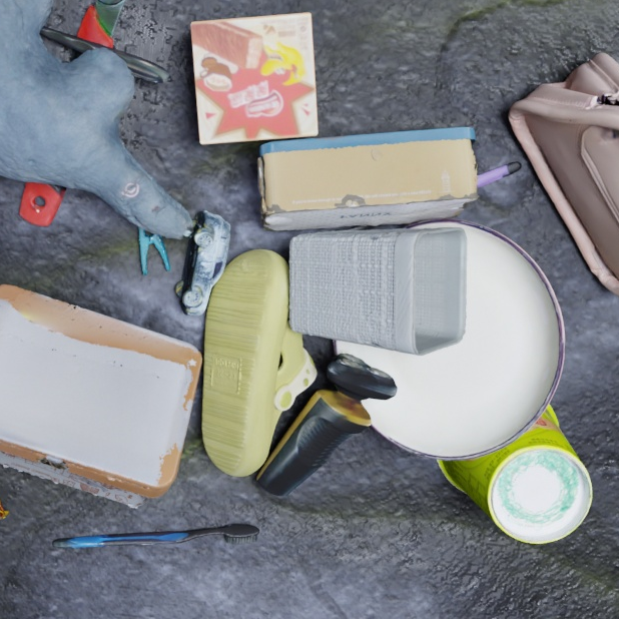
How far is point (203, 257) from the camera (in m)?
0.76
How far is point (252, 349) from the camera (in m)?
0.74
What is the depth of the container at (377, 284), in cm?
71.3
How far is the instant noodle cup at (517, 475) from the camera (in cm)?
75.8
